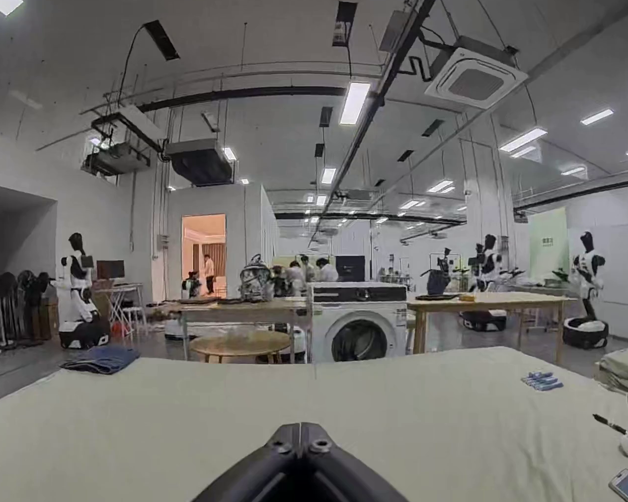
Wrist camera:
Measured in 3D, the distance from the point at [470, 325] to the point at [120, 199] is 24.5 ft.
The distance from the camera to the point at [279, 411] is 2.1 ft.
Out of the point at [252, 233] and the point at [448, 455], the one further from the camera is the point at [252, 233].
